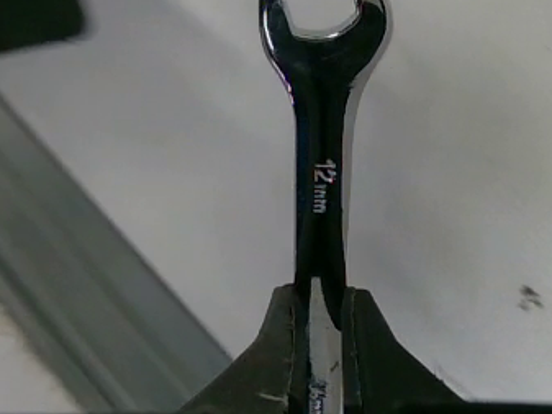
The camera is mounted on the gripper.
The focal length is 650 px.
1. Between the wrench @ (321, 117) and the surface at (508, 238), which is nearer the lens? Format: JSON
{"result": "wrench @ (321, 117)"}
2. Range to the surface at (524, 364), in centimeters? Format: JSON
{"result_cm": 24.4}
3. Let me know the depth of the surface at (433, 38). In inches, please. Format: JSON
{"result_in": 10.0}
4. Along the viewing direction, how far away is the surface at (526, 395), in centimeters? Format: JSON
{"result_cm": 24.4}
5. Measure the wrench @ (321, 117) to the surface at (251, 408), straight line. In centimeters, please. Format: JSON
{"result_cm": 7.1}
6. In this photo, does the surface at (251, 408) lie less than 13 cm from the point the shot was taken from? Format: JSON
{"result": true}
